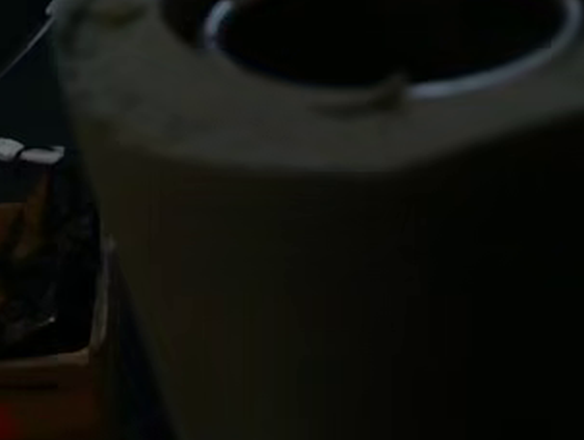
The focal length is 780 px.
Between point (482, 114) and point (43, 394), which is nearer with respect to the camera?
point (482, 114)

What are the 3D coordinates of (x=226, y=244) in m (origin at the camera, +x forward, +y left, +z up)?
(0.064, 0.005, -0.002)

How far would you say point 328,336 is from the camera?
0.221 ft

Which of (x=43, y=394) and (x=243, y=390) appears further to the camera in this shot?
(x=43, y=394)

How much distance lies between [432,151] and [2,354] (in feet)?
3.024

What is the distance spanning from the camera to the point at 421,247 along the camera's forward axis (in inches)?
2.41

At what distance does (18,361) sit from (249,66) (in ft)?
2.790

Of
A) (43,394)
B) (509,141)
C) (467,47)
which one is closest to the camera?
(509,141)

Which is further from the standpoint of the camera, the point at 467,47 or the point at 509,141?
the point at 467,47

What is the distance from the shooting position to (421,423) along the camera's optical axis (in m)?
0.073

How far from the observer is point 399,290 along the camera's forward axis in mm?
64

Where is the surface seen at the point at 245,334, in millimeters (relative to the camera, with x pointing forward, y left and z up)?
(70, 4, -10)

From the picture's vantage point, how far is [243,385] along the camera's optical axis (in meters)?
0.074

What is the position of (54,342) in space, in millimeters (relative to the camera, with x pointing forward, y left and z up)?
(913, 267, -136)

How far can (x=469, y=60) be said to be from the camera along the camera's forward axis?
0.091 metres

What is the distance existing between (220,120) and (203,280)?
14 mm

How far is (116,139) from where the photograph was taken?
64 millimetres

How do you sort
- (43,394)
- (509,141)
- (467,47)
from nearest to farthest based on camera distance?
(509,141)
(467,47)
(43,394)

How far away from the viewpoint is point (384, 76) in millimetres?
97

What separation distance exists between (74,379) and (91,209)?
0.728 ft

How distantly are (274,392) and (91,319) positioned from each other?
90.4 cm

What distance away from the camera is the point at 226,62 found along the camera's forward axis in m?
0.068
